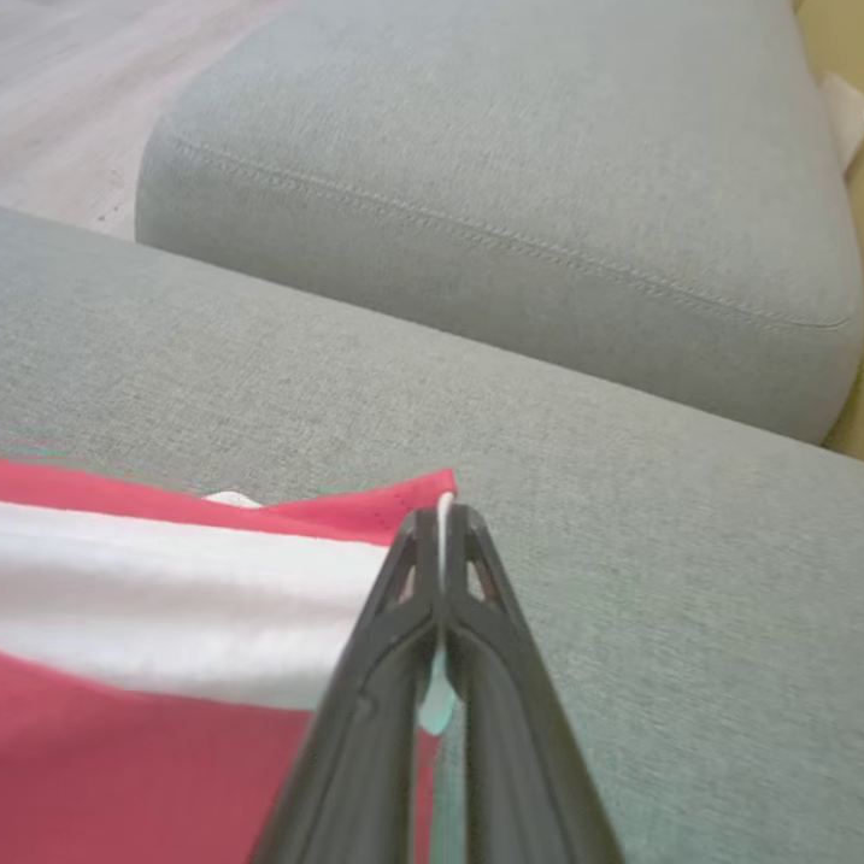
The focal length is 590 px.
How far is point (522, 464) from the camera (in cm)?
22.9
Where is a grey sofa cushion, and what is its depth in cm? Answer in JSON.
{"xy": [525, 169], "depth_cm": 41.5}
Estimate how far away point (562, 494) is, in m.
0.222
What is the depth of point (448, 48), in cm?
50.2
